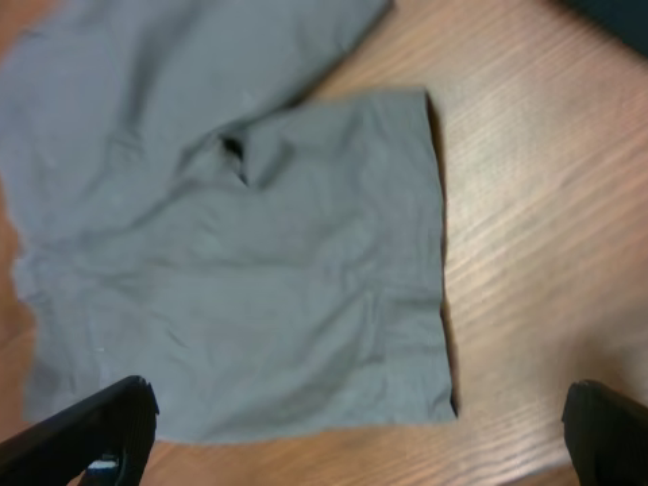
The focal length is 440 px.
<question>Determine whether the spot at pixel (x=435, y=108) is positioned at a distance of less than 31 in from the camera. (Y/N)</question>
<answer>Y</answer>
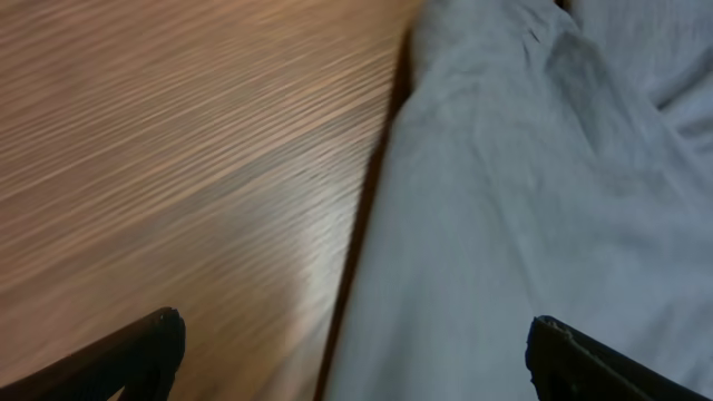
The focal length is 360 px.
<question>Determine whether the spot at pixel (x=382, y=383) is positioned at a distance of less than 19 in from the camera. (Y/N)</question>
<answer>Y</answer>
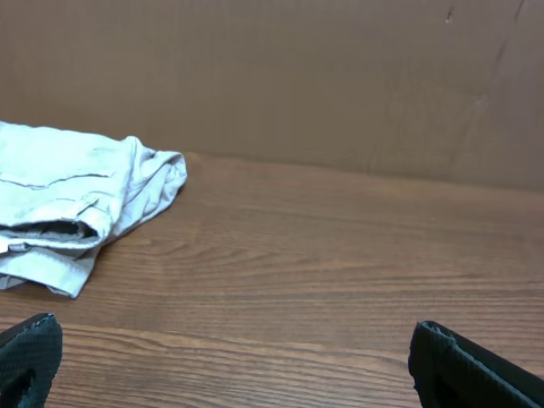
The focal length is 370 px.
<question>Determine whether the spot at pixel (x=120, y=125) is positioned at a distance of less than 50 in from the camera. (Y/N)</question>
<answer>Y</answer>
